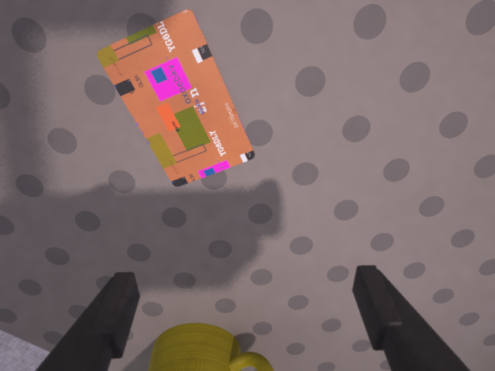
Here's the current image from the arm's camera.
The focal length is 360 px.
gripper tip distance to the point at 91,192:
138 mm
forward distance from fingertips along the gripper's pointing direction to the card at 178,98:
100 mm
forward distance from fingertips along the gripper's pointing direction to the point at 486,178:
100 mm
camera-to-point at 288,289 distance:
266 mm
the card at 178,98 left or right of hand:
Left
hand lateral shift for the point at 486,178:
152 mm right
